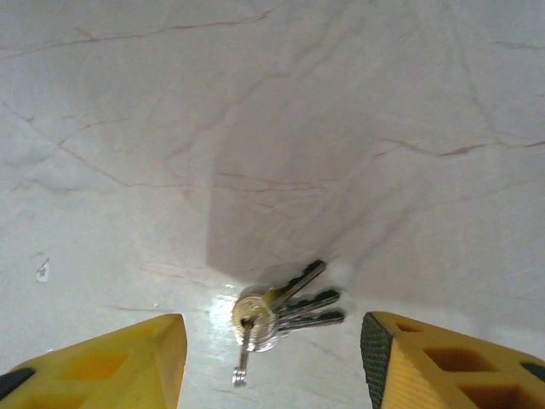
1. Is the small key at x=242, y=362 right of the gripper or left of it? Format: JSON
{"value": "left"}
